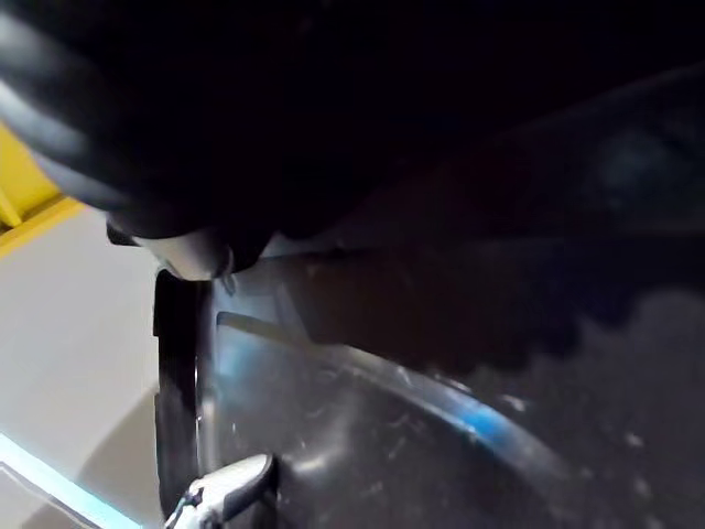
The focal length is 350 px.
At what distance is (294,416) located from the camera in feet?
0.471

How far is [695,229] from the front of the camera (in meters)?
0.070

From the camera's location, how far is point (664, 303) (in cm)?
7.4

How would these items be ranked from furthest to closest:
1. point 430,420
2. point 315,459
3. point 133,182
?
point 315,459, point 430,420, point 133,182

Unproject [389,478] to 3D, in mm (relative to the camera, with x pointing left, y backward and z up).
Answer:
(-17, -113, -64)

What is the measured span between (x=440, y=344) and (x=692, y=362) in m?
0.053

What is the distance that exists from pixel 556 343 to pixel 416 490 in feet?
0.199

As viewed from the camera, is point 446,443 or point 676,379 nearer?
point 676,379

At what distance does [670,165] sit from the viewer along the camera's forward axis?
73mm

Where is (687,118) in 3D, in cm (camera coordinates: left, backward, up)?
(-7.4, -7.2, 3.4)

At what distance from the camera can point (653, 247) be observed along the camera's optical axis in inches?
2.94

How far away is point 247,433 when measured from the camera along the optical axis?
166 mm

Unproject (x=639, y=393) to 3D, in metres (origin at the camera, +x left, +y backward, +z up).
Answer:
(-0.066, -0.076, -0.025)

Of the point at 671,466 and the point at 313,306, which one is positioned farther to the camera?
the point at 313,306

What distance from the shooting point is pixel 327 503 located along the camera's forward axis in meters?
0.130

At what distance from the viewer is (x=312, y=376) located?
134 mm

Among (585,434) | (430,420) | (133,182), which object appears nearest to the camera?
(133,182)

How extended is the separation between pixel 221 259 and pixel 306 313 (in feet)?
0.146

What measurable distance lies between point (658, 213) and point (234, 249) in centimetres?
9.6

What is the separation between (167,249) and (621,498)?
0.117 m

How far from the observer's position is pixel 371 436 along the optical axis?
0.119 metres

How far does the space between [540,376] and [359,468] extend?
0.069 meters
